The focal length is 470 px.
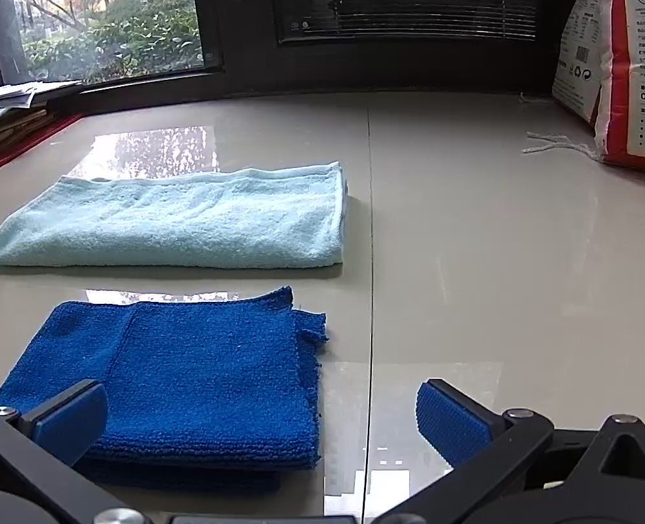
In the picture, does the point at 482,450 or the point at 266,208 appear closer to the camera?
the point at 482,450

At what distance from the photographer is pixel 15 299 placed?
1.052 ft

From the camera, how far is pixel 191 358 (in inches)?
9.60

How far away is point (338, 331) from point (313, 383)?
5.1 centimetres

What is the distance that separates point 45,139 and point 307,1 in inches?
21.72

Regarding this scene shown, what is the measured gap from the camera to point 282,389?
0.224m

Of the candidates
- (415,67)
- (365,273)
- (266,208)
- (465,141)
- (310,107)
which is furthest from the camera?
(415,67)

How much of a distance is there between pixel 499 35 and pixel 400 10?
192mm

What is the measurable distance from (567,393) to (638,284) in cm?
13.9

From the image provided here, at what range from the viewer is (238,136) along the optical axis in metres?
0.651

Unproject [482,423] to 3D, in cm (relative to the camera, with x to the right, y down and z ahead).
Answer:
(3.6, 3.5, 9.8)

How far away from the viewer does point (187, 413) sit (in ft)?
0.679

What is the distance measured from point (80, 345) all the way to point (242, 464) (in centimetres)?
13.7

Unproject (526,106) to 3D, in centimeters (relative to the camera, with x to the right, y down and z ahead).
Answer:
(35.2, -26.1, 74.0)

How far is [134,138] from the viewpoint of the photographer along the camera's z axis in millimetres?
695

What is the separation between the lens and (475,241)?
365 mm

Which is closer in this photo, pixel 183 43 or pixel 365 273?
pixel 365 273

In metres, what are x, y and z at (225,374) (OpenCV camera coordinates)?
(-0.048, 0.056, 0.232)

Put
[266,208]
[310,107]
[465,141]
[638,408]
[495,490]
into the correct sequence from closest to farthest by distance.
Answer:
[495,490] < [638,408] < [266,208] < [465,141] < [310,107]

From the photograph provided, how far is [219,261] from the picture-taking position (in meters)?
0.338

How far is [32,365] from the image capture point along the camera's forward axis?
23.6 cm

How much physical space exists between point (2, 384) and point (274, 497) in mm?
182

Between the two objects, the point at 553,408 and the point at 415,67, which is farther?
the point at 415,67
